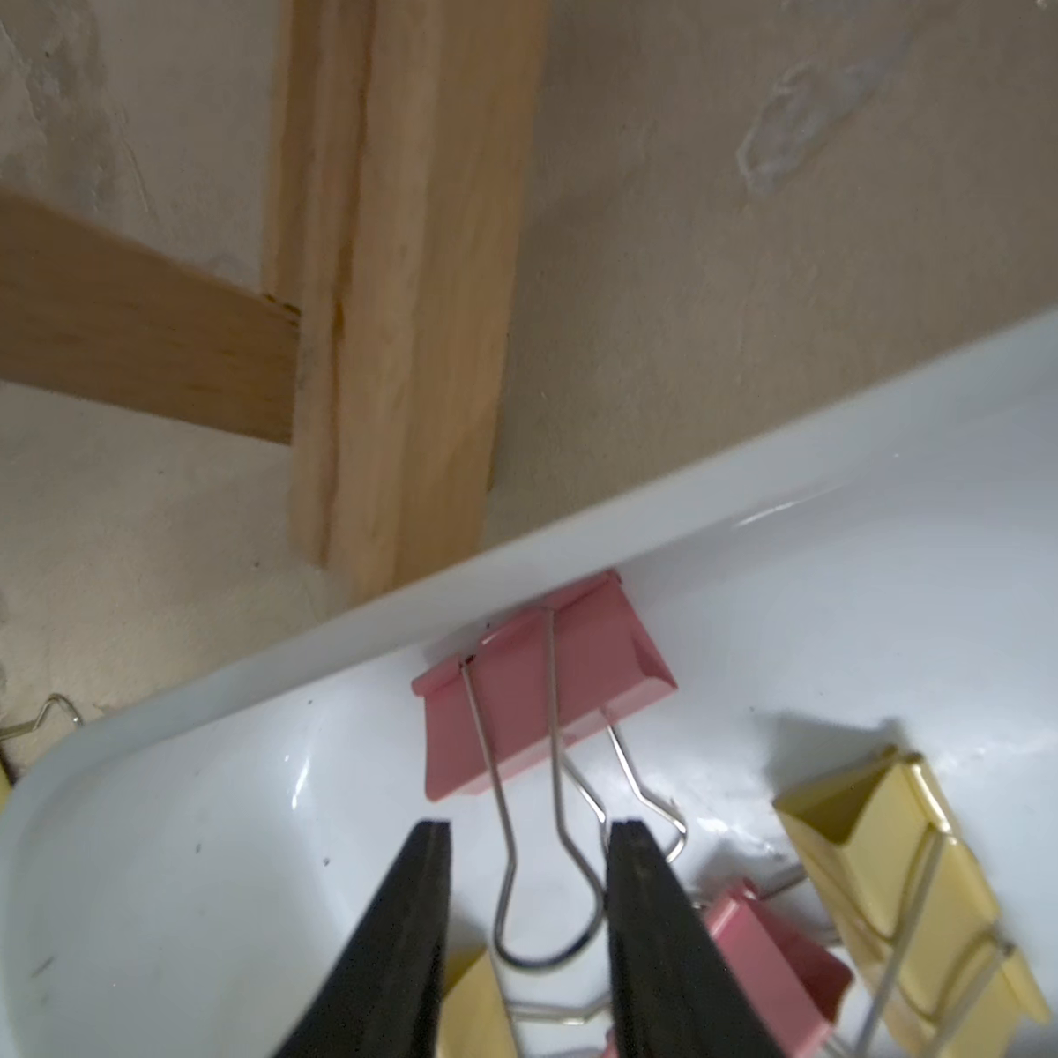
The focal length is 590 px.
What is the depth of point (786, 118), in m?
0.10
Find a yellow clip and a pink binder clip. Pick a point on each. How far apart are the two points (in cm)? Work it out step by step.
Yellow clip: pixel (869, 824), depth ~ 10.4 cm
Pink binder clip: pixel (610, 670), depth ~ 11.1 cm
Gap across the image ~ 5.1 cm
Depth gap = 11.1 - 10.4 = 0.7 cm
Distance = sqrt(gap across the image**2 + depth gap**2) = sqrt(5.1**2 + 0.7**2) = 5.1 cm
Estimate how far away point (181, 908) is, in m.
0.12
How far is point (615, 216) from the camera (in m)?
0.11
